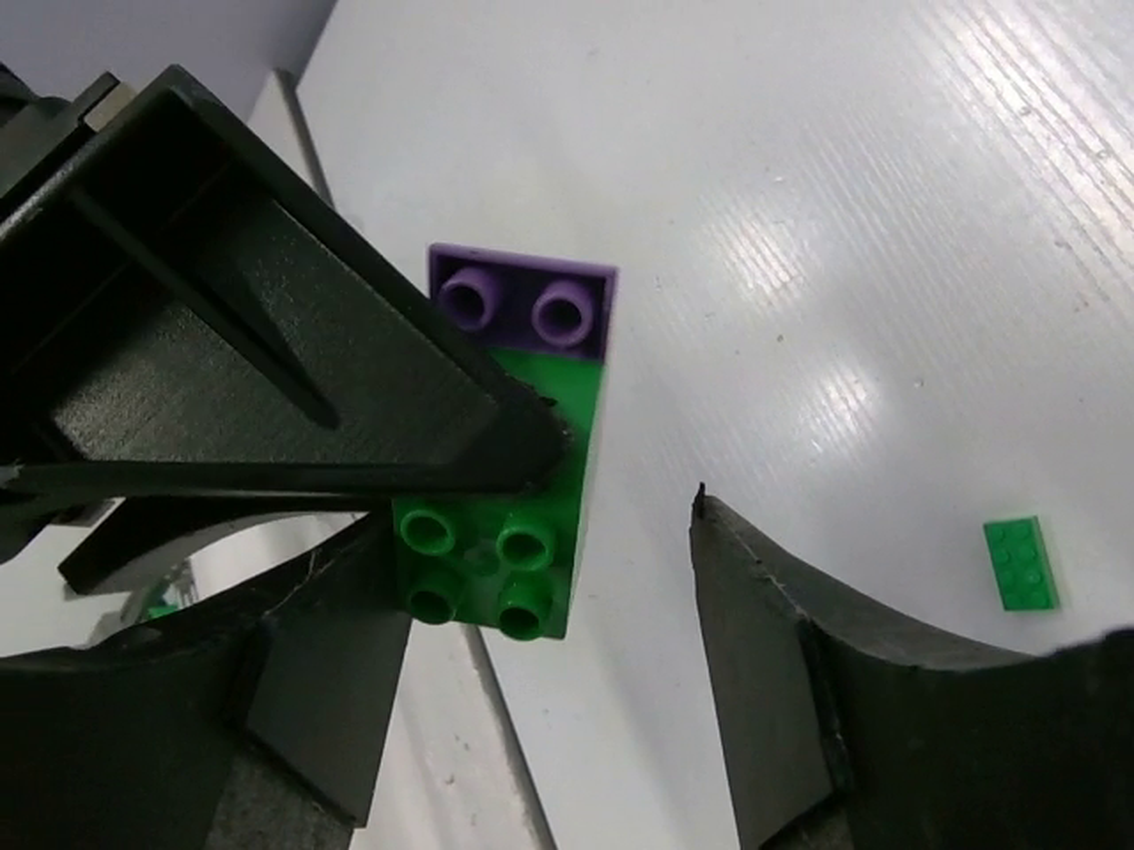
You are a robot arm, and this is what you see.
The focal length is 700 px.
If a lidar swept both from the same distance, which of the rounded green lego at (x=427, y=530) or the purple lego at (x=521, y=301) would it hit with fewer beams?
the rounded green lego

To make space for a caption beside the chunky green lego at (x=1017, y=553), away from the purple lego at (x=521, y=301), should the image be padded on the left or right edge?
right

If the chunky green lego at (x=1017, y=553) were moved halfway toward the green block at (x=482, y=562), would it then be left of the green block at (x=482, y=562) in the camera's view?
no

